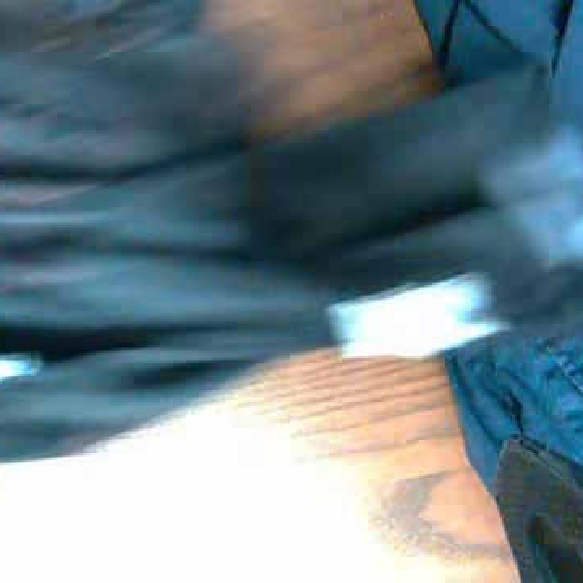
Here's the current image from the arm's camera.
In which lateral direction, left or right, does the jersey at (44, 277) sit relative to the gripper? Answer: Left.
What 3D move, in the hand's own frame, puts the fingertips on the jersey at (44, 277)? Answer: 10.0 centimetres to the left / 3.7 centimetres down / 17.9 centimetres forward.
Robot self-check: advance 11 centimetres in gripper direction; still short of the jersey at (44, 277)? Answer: Yes
